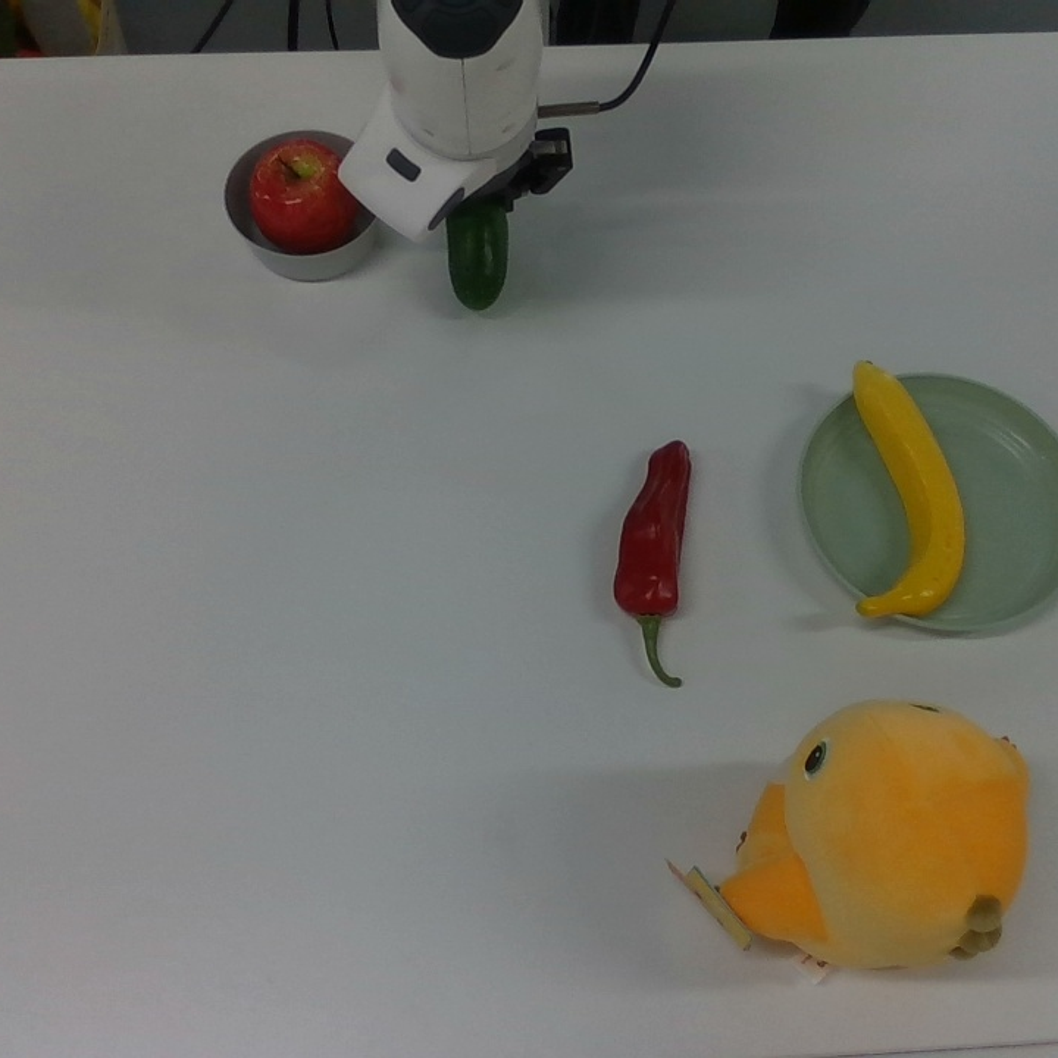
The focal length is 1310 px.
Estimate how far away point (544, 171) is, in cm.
90.1
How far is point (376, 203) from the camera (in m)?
0.779
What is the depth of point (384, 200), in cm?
77.7
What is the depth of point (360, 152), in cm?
77.4
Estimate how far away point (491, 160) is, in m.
0.771
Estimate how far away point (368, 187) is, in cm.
77.7
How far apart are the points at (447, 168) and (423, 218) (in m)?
0.032
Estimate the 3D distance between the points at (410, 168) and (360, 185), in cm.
3.2
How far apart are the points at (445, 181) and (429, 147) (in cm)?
2.1
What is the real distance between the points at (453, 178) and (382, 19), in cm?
12.5
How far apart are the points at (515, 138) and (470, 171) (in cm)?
3.2
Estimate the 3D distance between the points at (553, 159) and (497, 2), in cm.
26.2
